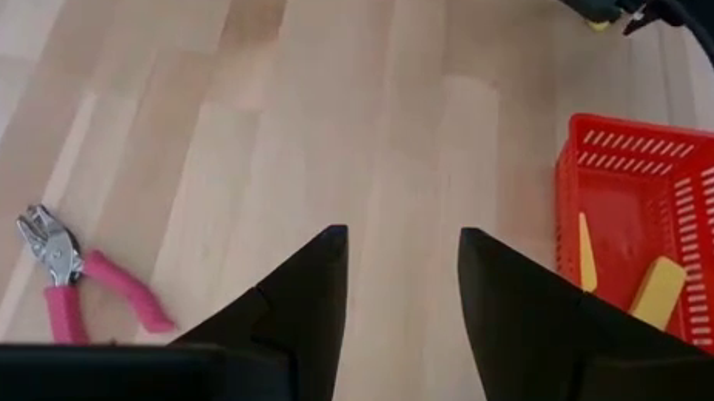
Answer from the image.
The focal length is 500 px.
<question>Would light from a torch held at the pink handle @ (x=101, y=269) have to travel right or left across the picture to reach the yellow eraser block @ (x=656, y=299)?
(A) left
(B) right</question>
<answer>B</answer>
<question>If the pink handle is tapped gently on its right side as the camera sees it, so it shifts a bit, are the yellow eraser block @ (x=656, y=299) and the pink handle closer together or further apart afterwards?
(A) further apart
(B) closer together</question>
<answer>A</answer>
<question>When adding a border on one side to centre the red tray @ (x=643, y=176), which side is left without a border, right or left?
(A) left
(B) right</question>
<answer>A</answer>
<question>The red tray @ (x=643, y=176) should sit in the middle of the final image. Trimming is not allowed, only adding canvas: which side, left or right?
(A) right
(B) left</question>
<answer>A</answer>
